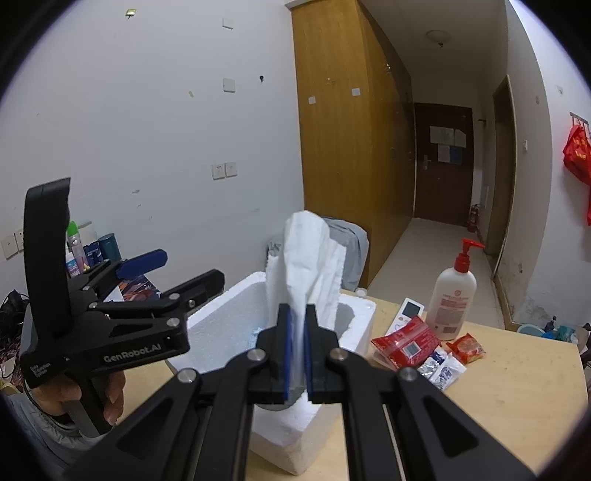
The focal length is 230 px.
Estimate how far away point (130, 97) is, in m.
0.63
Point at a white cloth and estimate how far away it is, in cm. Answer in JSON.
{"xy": [304, 274], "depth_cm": 13.1}
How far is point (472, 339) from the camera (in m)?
0.31
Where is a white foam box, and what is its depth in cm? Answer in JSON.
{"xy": [290, 436], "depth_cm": 11.1}
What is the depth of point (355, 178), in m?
1.53
